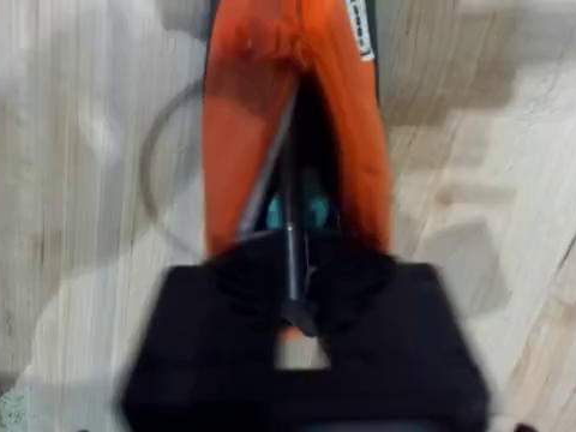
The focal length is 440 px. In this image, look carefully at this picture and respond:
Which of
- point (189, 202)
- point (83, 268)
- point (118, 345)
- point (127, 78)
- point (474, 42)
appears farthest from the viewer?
point (118, 345)

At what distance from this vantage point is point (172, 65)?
25.3cm

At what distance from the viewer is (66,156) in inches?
11.00

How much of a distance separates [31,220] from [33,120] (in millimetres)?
68

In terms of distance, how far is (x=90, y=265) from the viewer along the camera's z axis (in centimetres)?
30.7

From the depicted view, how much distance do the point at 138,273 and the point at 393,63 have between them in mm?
213

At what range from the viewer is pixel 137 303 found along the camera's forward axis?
31.4 centimetres

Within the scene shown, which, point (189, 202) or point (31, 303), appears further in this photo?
point (31, 303)

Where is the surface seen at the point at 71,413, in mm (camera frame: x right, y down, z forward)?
(-173, 158, 358)

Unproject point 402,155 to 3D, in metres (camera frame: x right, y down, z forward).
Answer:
(0.068, -0.036, 0.259)

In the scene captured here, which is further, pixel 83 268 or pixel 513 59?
pixel 83 268

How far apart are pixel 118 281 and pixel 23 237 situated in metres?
0.070

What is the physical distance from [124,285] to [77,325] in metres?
0.054

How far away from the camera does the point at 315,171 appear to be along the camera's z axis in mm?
188

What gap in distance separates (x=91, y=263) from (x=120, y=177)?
0.069m

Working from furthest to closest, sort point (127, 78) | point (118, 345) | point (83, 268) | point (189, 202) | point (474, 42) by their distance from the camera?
1. point (118, 345)
2. point (83, 268)
3. point (189, 202)
4. point (127, 78)
5. point (474, 42)

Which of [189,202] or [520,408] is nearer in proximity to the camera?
[189,202]

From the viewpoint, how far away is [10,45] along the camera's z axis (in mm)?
258

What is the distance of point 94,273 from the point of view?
30.8 centimetres

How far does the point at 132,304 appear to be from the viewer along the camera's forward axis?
31.4 centimetres

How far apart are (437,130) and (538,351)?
0.171 m

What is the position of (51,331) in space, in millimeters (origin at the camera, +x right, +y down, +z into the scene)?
(-175, 86, 330)

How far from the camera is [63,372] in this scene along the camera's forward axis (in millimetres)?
343
